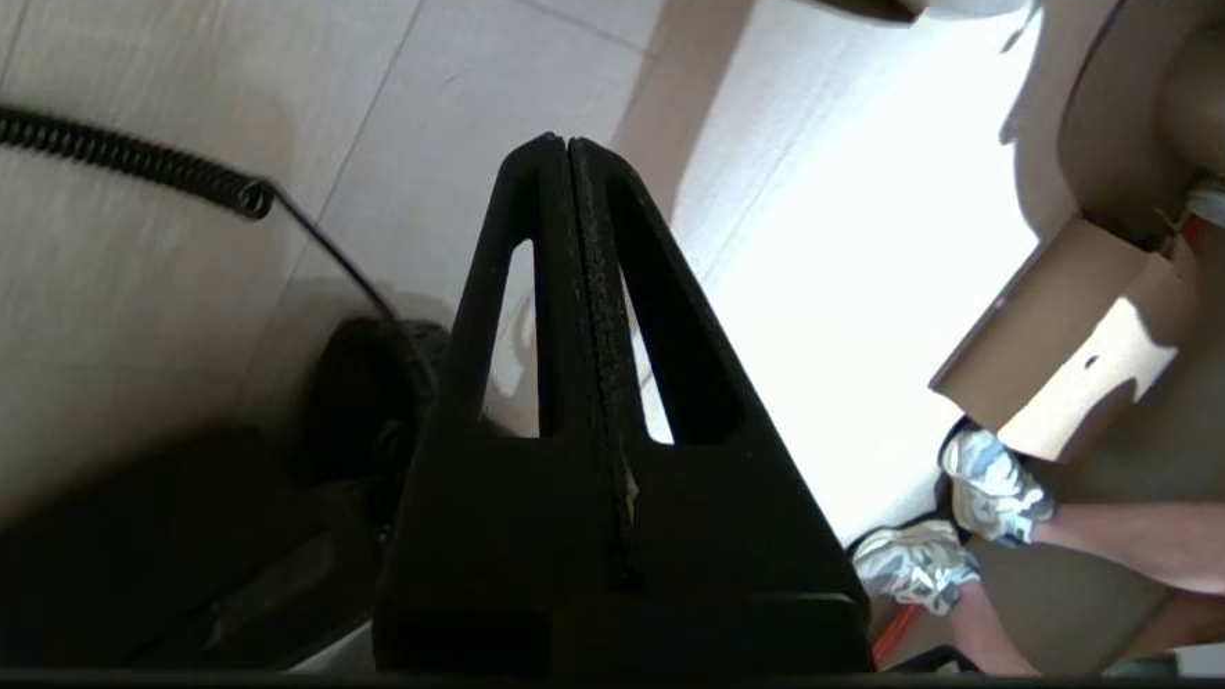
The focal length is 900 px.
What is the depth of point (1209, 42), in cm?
92.7
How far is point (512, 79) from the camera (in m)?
0.59
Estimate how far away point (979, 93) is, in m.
0.85
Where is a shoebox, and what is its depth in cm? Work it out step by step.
Pixel: (1069, 352)
Endpoints: (999, 435), (1151, 251)
Size in pixels = √((1151 − 999)² + (435 − 251)²) = 239 px
True size ≈ 25.8 cm
Distance = focal length × true size / size in pixels = 900 × 25.8 / 239 = 97.2 cm
